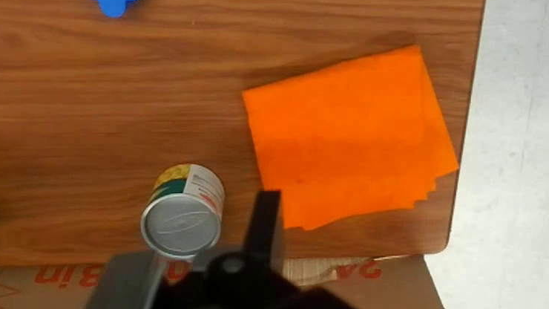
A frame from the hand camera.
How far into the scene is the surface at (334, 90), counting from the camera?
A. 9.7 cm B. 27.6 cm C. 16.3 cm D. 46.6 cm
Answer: D.
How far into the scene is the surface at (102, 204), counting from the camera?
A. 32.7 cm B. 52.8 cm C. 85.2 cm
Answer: B.
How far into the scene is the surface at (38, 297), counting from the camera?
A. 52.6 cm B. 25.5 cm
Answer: A.
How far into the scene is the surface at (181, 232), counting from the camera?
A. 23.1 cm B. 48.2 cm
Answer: B.
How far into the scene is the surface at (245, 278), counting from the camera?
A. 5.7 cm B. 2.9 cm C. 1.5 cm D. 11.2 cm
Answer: D.
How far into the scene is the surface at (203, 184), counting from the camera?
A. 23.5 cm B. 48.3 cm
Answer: B.
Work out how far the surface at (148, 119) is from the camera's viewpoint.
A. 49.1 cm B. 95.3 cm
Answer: A.
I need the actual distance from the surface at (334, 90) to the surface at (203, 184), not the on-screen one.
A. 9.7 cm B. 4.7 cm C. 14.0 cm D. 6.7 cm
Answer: C.
